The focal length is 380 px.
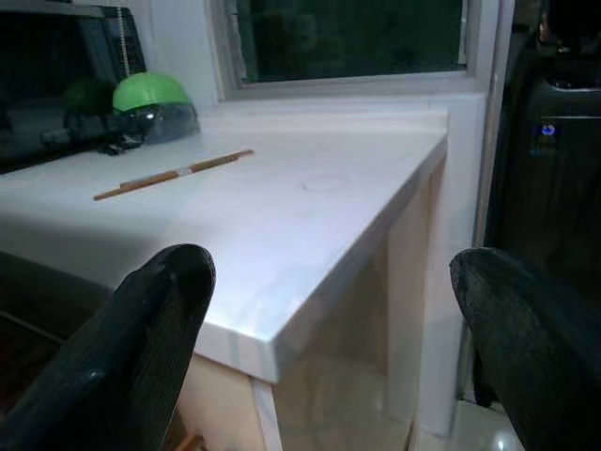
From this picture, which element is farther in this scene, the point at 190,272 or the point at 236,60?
the point at 236,60

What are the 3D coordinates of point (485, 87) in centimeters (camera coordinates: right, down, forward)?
(29.4, -22.4, 61.4)

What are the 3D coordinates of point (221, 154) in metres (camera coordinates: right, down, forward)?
(-0.144, -0.125, 0.666)

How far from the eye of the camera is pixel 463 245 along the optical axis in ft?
2.32

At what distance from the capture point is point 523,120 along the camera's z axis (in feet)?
2.35

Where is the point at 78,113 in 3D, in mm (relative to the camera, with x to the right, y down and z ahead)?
(-489, -245, 823)

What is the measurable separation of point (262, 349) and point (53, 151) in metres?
0.77

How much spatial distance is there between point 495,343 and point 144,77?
87.5cm

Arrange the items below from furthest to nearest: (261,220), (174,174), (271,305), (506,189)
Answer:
(506,189) > (174,174) > (261,220) > (271,305)

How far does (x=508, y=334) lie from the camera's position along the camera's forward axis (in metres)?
0.08

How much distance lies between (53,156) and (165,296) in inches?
34.49

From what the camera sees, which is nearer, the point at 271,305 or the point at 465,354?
the point at 271,305

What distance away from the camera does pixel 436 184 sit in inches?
26.47

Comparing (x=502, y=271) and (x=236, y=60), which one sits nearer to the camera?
(x=502, y=271)

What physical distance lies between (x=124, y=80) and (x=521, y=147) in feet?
2.68

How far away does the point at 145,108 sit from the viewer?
79.0 centimetres

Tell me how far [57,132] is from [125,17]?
11.81 inches

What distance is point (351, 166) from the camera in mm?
516

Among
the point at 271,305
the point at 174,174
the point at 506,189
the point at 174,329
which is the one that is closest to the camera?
the point at 174,329

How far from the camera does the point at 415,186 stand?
493 millimetres

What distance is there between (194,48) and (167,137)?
20.7 cm

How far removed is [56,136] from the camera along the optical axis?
793 millimetres

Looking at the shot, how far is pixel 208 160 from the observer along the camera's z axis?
0.63 metres
